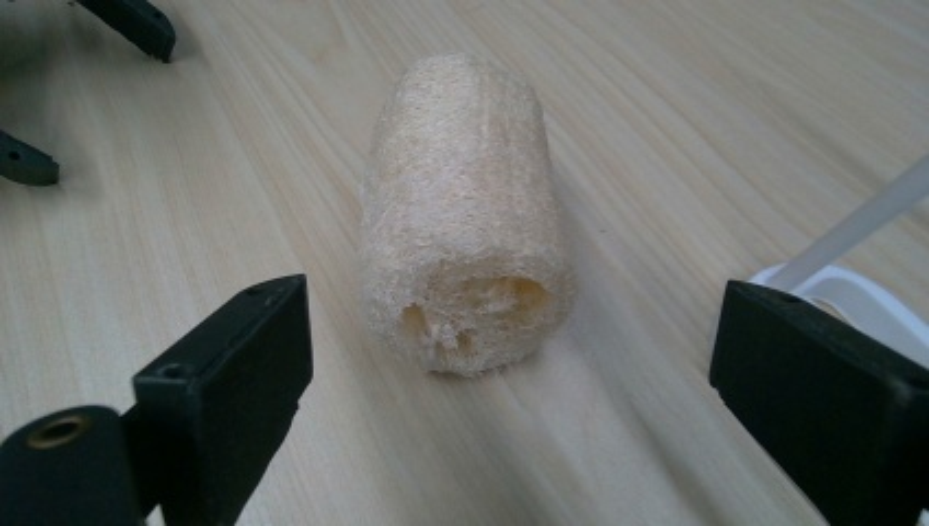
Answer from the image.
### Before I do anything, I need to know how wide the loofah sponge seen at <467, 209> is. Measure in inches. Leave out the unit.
2.2

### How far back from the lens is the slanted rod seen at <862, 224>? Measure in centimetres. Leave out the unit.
12.4

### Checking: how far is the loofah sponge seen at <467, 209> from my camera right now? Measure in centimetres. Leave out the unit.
12.2

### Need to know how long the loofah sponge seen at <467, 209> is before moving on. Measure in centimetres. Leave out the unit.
10.2

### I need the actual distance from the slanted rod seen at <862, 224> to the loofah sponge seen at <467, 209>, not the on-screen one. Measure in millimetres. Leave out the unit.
104

